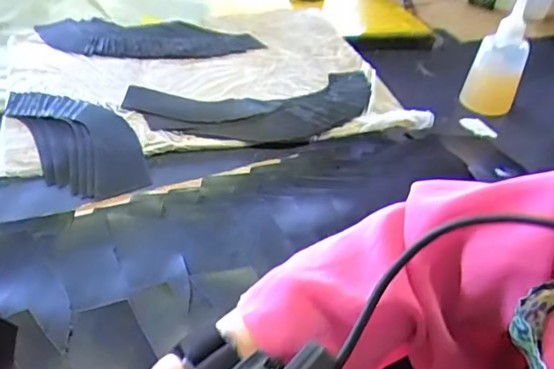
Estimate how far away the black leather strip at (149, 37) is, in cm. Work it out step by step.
Opposite edges: (39, 36), (263, 44)
Actual span ≈ 32.3 cm
Span in pixels = √((263 - 39)² + (44 - 36)²) = 224 px
Focal length ≈ 530 px
Depth = focal length × actual span / span in pixels = 530 × 32.3 / 224 = 76.4 cm
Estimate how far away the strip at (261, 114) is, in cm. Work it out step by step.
Opposite edges: (121, 106), (371, 89)
Actual span ≈ 30.0 cm
Span in pixels = √((371 - 121)² + (106 - 89)²) = 251 px
Depth = focal length × actual span / span in pixels = 530 × 30.0 / 251 = 63.3 cm
